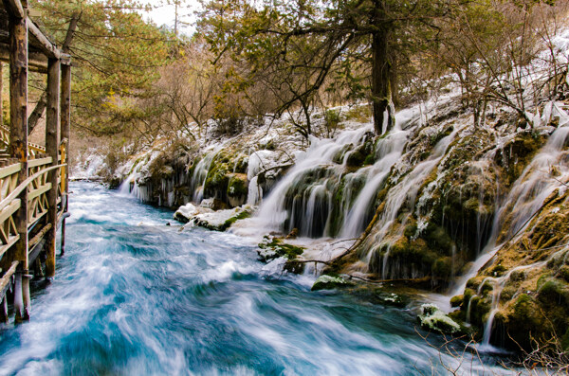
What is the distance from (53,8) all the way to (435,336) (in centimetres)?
1299

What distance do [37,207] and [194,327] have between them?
9.61 ft

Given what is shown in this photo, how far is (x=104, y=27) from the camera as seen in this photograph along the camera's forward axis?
1150cm

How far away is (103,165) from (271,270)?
26694 mm

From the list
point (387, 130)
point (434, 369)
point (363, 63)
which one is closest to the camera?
point (434, 369)

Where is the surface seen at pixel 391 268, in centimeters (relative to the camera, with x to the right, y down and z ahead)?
(169, 128, 532)

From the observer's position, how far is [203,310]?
5.04m

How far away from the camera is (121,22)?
36.7ft

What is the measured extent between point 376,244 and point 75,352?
14.7 feet

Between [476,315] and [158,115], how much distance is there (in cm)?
1730

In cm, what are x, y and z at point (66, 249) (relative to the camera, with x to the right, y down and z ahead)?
(-487, 138, 753)

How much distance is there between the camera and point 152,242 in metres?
8.34

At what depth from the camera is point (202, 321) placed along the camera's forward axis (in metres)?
4.68

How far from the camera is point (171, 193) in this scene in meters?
15.7

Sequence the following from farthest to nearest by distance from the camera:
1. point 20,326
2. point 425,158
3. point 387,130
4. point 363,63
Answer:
point 363,63
point 387,130
point 425,158
point 20,326

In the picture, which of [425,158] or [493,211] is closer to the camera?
[493,211]

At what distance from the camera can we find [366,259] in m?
5.85

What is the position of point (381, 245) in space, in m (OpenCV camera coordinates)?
(1.59, 0.94, 5.49)

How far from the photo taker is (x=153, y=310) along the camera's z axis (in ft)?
16.3

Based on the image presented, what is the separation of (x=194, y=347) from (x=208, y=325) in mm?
524

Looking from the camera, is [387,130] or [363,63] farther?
[363,63]

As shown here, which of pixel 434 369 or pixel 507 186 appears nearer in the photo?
pixel 434 369

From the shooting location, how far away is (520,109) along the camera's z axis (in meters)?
5.46
